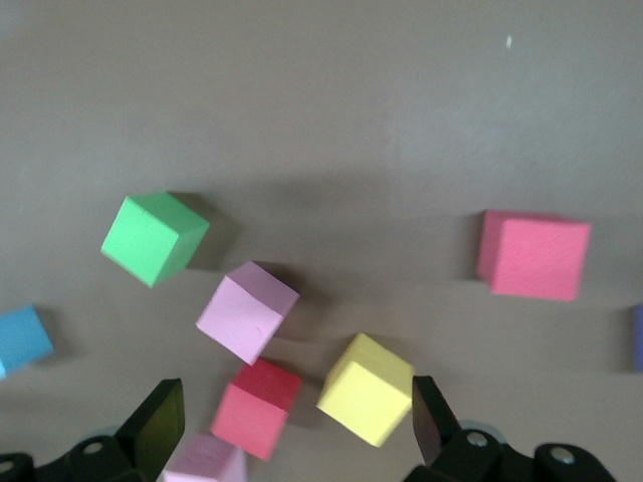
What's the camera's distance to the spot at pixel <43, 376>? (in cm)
47.5

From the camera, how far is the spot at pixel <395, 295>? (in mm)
377

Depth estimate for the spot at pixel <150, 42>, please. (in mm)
373

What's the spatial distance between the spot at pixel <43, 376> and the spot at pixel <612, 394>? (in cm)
62.5

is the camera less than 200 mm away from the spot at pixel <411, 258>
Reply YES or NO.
NO

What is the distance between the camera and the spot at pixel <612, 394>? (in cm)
35.7

